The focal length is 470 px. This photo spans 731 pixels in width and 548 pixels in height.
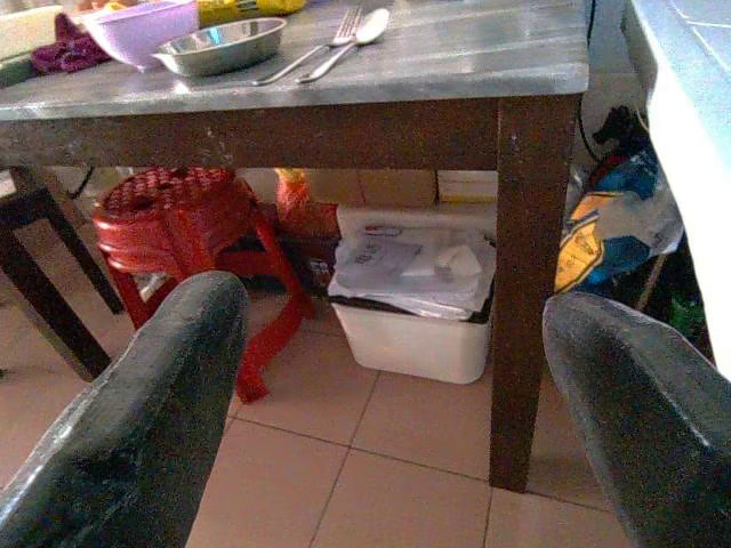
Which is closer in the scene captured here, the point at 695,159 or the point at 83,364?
the point at 695,159

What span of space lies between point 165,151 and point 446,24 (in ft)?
1.177

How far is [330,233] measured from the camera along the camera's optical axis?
1.197 m

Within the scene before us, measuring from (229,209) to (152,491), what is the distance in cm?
88.6

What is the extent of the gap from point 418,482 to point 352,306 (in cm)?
35.5

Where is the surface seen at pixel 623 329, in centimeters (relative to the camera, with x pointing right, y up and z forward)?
(4.3, -0.9, 7.9)

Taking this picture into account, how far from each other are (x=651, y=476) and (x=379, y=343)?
0.947 m

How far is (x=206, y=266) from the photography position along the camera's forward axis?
88.1 cm

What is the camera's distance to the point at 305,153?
1.610ft

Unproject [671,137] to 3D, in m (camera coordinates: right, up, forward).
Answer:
(0.177, 0.082, 0.273)

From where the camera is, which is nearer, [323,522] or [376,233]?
[323,522]

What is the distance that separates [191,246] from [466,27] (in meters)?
0.603

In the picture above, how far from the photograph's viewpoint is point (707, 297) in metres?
0.191

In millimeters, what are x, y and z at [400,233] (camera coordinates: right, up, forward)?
(66, 92, 1020)

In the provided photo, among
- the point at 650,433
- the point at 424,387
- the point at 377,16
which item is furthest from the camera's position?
the point at 424,387

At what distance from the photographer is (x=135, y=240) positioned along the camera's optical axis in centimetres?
86.2

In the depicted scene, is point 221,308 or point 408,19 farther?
point 408,19

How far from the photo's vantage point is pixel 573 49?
0.373m

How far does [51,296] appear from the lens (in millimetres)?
1055

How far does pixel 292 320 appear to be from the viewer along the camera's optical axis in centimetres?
116.1

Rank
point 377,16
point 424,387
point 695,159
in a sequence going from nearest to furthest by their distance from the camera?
1. point 695,159
2. point 377,16
3. point 424,387

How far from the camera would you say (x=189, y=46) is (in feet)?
1.882

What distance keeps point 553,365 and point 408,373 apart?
984mm
